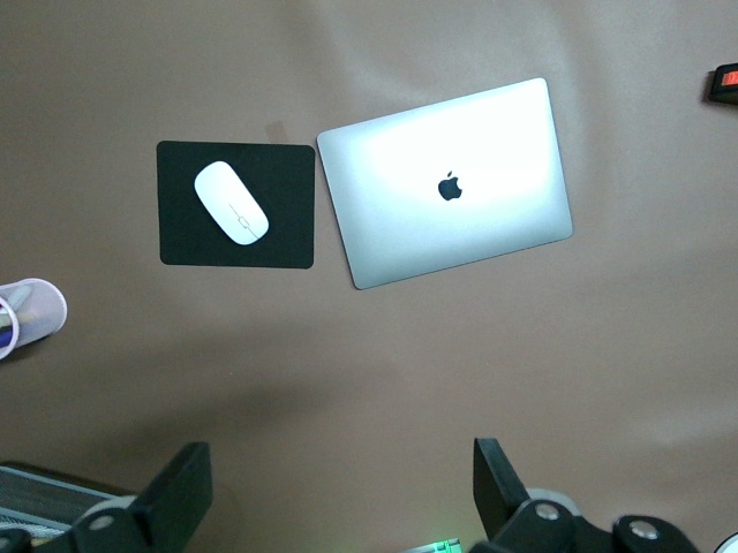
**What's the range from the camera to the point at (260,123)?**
57.6 centimetres from the camera.

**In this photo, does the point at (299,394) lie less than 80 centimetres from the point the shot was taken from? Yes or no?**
Yes.

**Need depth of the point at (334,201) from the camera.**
About 58.9 centimetres.

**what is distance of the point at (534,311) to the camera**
Its depth is about 62.1 centimetres.

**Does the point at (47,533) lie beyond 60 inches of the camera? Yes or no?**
No.

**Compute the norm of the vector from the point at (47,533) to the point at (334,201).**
~57.3 centimetres

